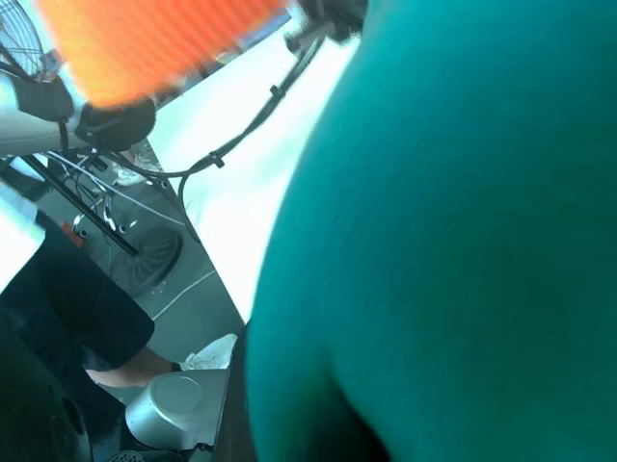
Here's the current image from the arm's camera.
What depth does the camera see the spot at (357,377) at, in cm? Looks like 6.6 cm.
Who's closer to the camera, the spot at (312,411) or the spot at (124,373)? It looks like the spot at (312,411) is nearer.
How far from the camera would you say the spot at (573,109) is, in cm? I'd estimate 6.2 cm.
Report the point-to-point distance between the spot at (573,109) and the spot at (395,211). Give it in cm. My estimate is 3.3 cm.
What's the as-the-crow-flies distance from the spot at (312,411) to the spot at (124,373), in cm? They're about 89.3 cm apart.
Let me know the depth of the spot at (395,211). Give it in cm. 6.6 cm from the camera.
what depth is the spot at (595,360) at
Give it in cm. That's 6.3 cm.
